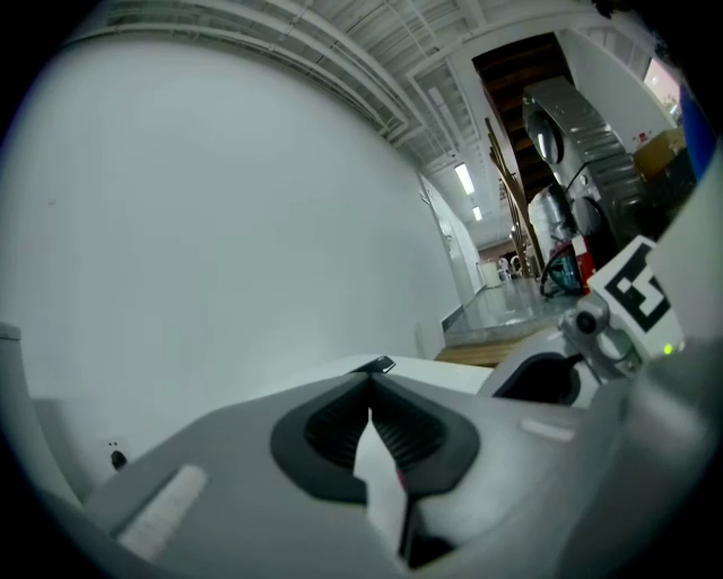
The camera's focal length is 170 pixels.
### Please tell me the depth of the spot at pixel (464,217) as seen from the camera. I need it in metres. A rough figure will do. Answer in JSON.
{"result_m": 4.1}

### distance camera the spot at pixel (293,202)
I need it in metres. A rough figure will do. Answer in JSON.
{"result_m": 0.5}

### Let me know the depth of the spot at pixel (394,235). I need it in metres. A rough figure will do. Answer in JSON.
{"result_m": 1.0}

### Need to know the nearer one: the spot at pixel (447,267) or the spot at pixel (429,154). Answer in JSON.
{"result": "spot at pixel (447,267)"}

